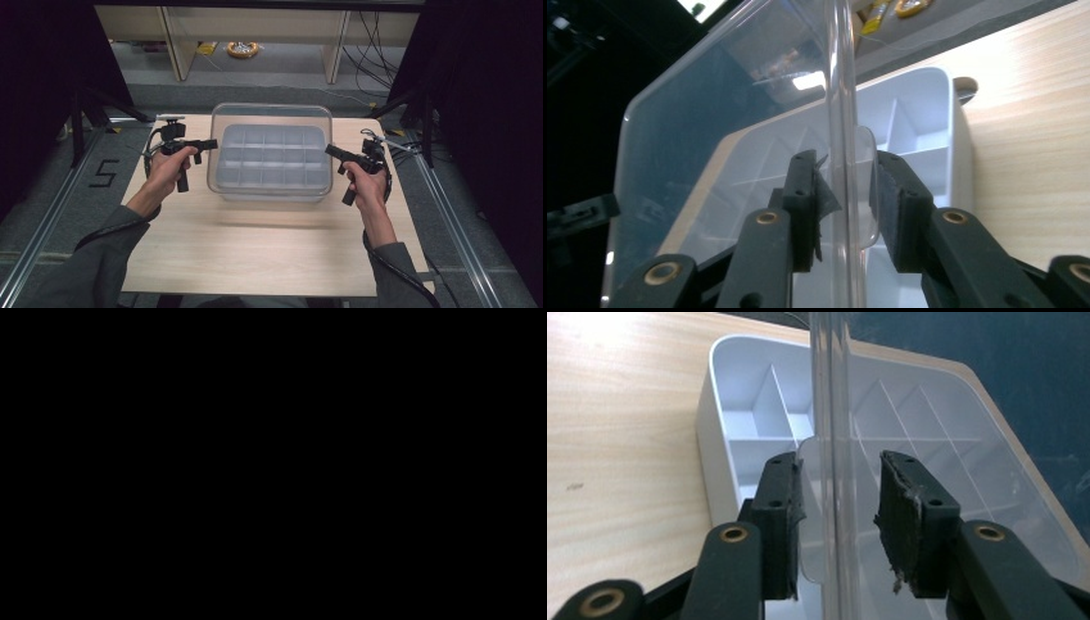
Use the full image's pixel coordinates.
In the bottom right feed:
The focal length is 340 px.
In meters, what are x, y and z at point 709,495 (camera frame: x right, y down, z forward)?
(-0.080, 0.022, 0.247)

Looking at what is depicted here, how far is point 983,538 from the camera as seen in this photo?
67 mm

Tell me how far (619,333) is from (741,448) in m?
0.169

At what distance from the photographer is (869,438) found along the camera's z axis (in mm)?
145

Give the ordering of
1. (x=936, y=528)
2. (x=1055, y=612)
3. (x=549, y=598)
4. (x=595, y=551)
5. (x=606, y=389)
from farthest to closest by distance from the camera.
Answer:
(x=606, y=389)
(x=595, y=551)
(x=549, y=598)
(x=936, y=528)
(x=1055, y=612)

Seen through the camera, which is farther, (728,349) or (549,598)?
(728,349)

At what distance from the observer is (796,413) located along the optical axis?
1.094 feet

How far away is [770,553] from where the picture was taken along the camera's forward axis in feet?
0.241

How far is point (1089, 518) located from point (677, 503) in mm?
297

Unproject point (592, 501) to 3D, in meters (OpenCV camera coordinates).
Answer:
(-0.148, 0.023, 0.217)

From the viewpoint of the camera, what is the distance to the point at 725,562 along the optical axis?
60mm

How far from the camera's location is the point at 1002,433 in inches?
8.28

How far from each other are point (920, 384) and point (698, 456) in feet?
0.595

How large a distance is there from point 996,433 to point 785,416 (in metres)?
0.146

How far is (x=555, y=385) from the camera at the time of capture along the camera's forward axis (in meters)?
0.240

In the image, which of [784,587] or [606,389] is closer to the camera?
[784,587]

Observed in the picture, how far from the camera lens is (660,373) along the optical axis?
0.289 m
